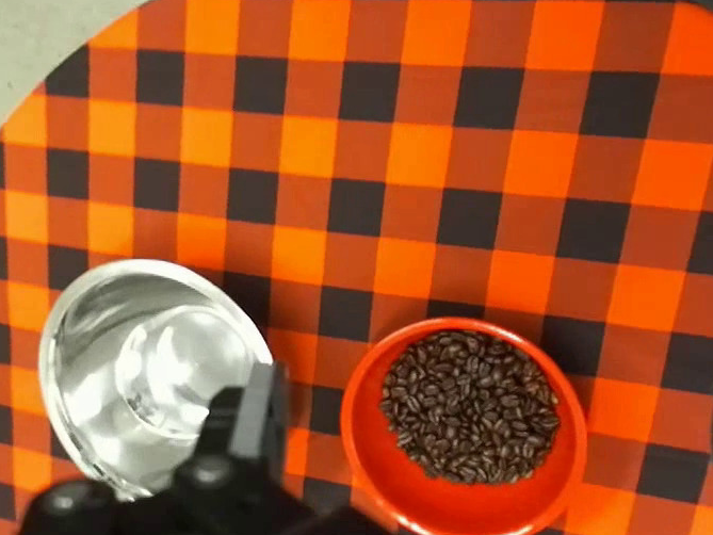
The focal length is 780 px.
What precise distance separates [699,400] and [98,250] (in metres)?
0.480

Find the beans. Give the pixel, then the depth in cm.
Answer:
[470,408], 55.8 cm

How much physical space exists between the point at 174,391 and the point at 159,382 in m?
0.015

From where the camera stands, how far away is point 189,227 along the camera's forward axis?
2.059 feet

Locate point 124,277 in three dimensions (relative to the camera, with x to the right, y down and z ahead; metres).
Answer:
(-0.169, 0.008, 0.568)

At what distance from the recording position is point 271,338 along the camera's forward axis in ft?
2.045

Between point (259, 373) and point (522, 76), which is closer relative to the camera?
point (259, 373)

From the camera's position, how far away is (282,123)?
58.5cm

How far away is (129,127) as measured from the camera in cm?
62.8

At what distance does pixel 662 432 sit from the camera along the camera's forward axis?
0.538 metres

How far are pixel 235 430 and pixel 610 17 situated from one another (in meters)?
0.450

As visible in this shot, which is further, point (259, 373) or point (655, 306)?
point (655, 306)

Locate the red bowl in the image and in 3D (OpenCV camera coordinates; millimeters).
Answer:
(460, 509), at (76, 178, 565)

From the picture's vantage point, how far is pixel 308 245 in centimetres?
59.8

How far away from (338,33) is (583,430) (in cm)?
31.7

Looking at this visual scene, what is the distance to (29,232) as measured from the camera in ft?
2.233

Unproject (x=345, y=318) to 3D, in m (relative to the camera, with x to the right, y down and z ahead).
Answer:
(-0.008, 0.039, 0.598)

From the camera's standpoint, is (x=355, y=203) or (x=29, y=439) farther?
(x=29, y=439)

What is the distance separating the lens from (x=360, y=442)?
562 millimetres
